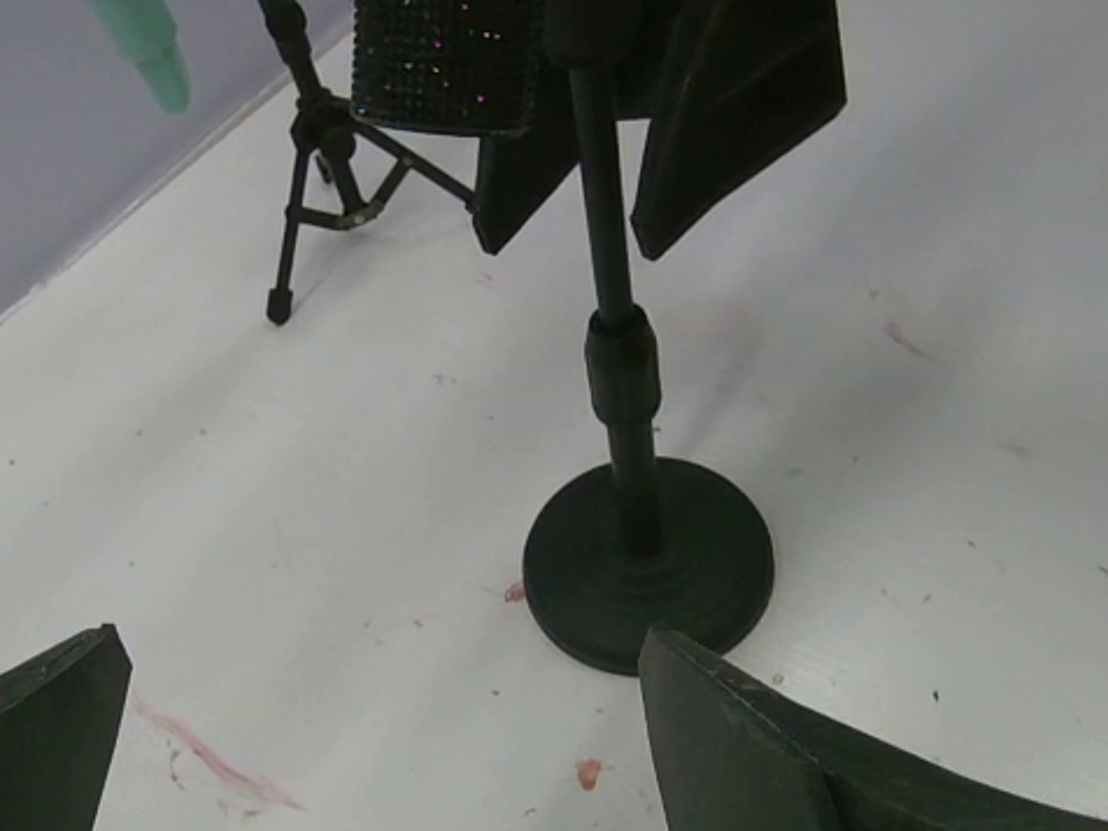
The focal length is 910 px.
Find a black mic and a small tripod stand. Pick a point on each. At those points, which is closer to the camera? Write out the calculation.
Black mic: at (448, 43), depth ≈ 18.1 cm
Small tripod stand: at (324, 133), depth ≈ 53.3 cm
Compare the depths: 18.1 < 53.3
Closer: black mic
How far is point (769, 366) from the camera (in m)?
0.462
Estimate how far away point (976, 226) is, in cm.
48.0
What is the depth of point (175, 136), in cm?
73.9
